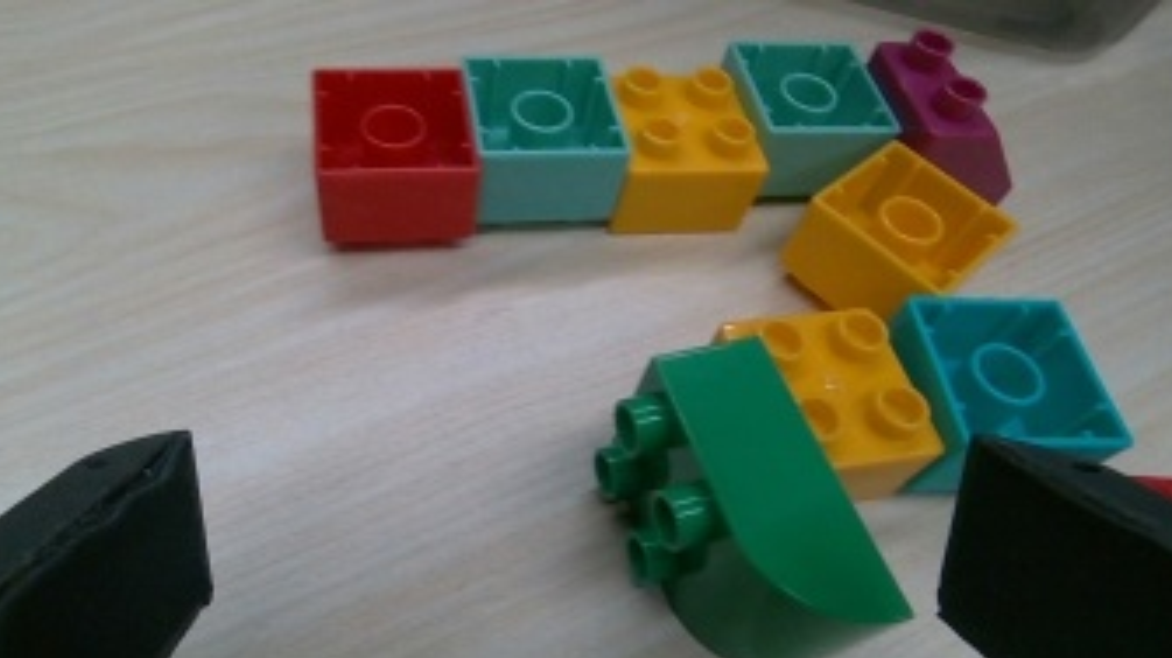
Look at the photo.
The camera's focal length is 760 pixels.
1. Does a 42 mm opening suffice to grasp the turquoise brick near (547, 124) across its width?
yes
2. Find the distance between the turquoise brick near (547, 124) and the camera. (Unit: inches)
6.6 in
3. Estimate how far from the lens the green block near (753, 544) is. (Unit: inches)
4.1 in
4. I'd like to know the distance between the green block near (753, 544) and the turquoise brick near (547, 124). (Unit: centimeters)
10.7 cm
